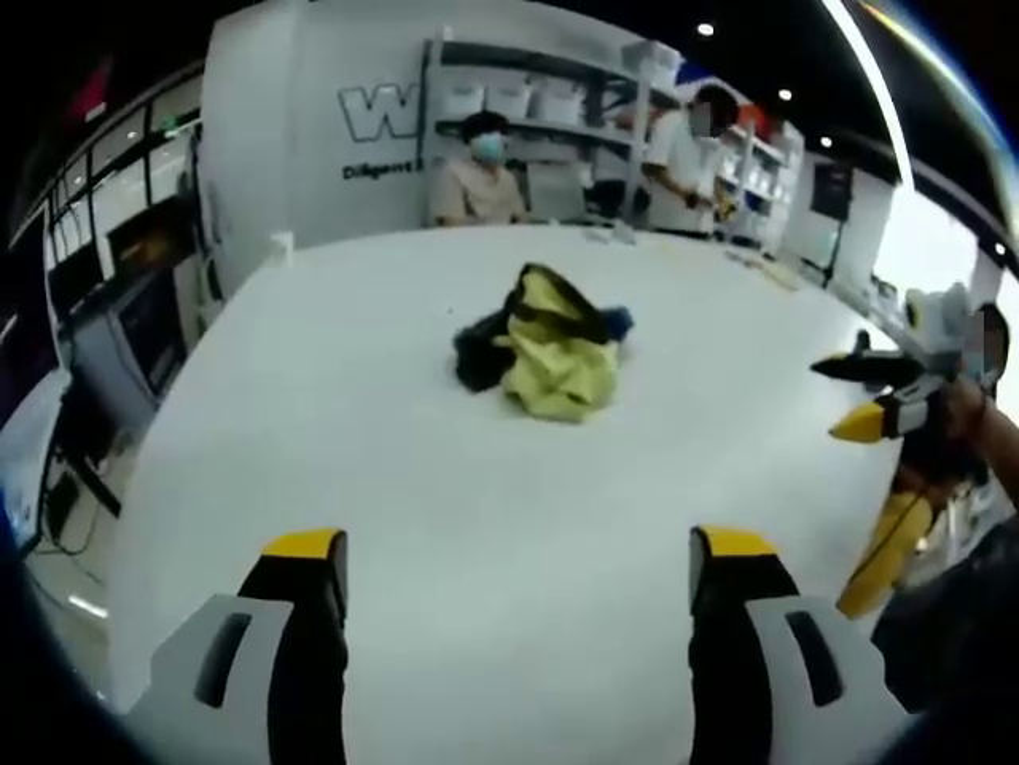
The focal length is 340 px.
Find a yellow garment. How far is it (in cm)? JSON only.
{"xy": [561, 375], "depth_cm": 34.9}
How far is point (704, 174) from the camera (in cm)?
123.1
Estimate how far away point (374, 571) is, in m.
0.205
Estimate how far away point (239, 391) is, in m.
0.334
